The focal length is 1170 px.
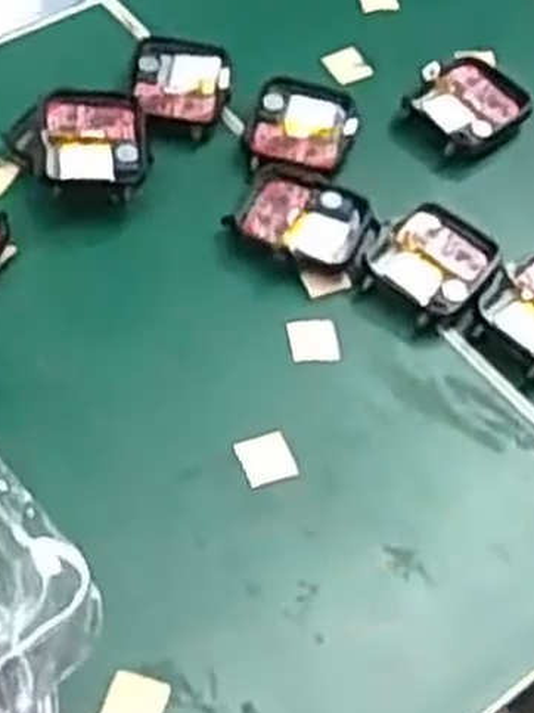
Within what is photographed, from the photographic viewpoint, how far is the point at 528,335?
1.270 feet

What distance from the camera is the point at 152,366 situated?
0.375 m

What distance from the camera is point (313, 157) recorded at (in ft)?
1.377

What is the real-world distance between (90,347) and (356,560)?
0.110m

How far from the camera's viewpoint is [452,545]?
1.147 feet

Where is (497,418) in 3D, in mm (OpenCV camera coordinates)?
(73, 20, 377)

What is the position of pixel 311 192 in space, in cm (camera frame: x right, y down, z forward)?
(1.5, -5.7, 41.0)

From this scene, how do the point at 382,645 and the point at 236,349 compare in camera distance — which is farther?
the point at 236,349

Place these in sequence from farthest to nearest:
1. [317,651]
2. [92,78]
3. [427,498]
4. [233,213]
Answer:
[92,78], [233,213], [427,498], [317,651]

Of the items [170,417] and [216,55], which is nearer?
[170,417]

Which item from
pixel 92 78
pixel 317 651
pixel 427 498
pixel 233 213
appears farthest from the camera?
pixel 92 78

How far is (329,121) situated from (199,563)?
7.07 inches

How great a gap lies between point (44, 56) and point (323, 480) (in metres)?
0.208

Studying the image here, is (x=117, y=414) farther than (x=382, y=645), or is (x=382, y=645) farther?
(x=117, y=414)

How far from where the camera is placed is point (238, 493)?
35.0 centimetres

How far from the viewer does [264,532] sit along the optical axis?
0.344m

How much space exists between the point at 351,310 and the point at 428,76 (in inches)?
4.37

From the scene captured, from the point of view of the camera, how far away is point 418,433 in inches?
14.53

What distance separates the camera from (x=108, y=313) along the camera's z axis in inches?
15.15

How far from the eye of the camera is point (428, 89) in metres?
0.450

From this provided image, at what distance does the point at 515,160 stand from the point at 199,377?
0.514ft

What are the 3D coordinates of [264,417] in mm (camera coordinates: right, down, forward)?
(-1, 19, 366)
